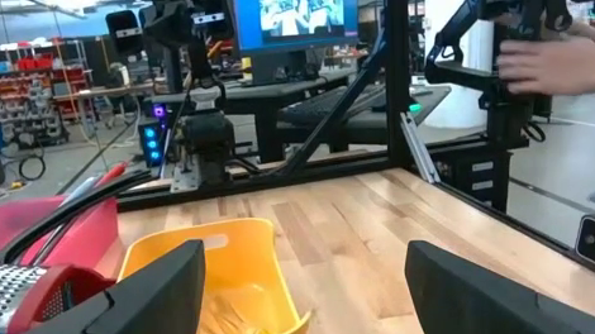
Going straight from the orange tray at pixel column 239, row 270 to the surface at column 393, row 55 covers 50cm.
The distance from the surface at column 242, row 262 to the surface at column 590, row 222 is 38cm.
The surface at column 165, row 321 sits 7cm from the camera.
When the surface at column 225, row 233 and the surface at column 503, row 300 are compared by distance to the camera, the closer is the surface at column 503, row 300.
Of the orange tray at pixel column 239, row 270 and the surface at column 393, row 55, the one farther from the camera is the surface at column 393, row 55.
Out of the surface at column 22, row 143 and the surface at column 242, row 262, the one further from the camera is the surface at column 22, row 143.
